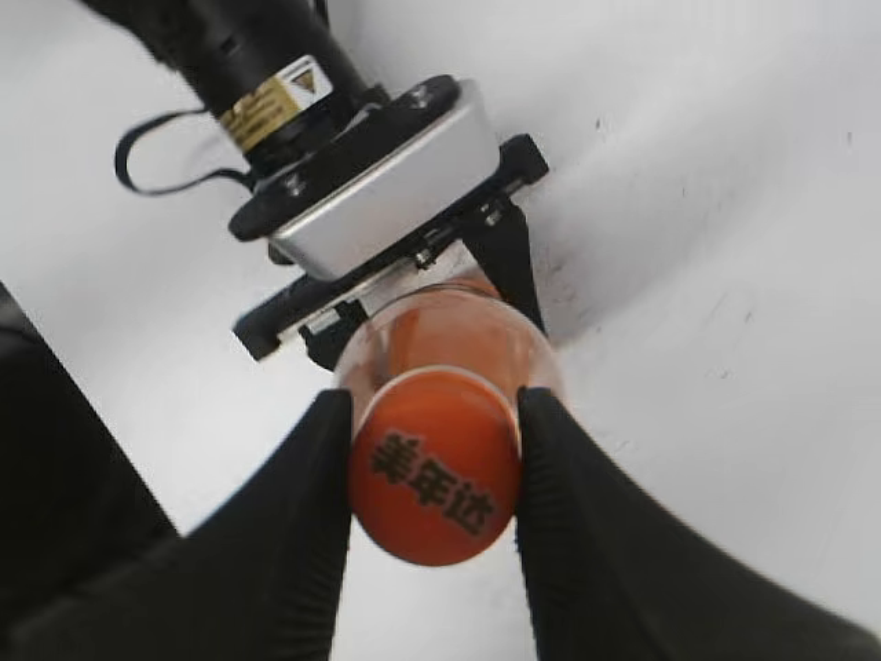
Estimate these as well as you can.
Prompt: From the camera, how far is the small round orange plastic cap located at (434, 475)?
Response: Depth: 101 millimetres.

